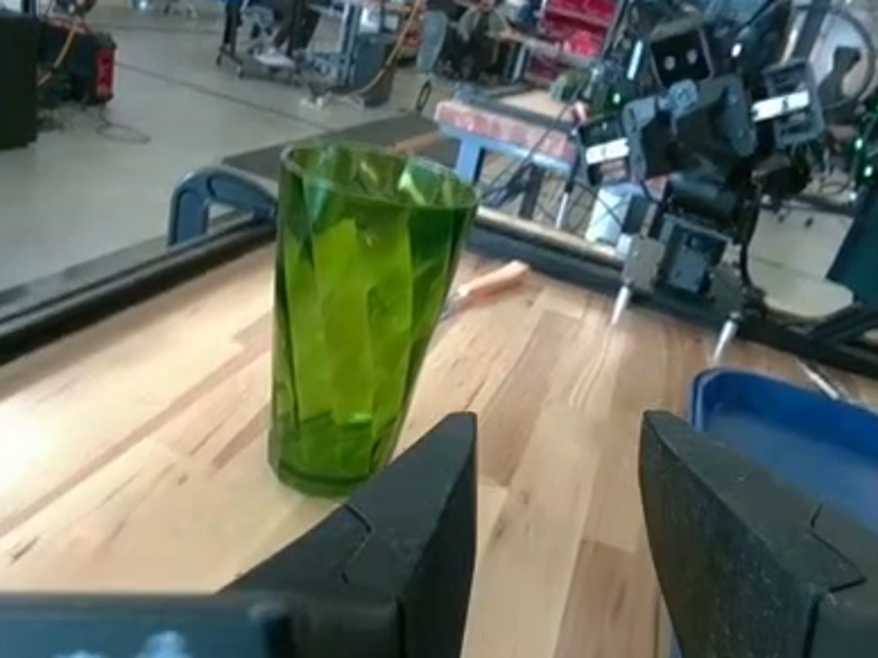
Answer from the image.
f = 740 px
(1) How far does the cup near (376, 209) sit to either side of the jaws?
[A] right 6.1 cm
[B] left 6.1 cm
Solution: B
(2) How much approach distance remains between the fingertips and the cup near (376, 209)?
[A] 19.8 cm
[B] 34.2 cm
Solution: A
